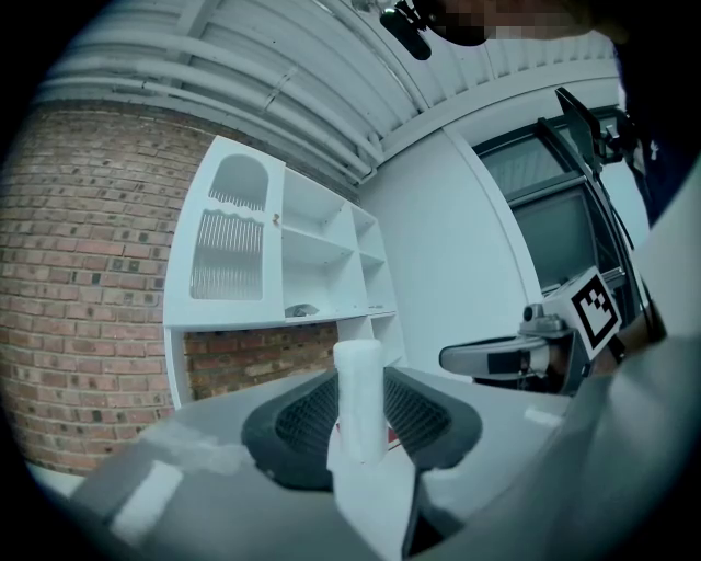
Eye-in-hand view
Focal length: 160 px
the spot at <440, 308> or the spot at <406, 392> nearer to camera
The spot at <406, 392>.

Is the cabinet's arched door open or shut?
Shut

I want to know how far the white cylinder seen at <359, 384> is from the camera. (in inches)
3.8 inches.

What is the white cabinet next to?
The white cabinet is next to a brick wall.

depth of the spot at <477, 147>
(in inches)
40.9 inches.

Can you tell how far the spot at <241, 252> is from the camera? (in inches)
15.8 inches.

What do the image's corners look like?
Dark, with fisheye vignetting

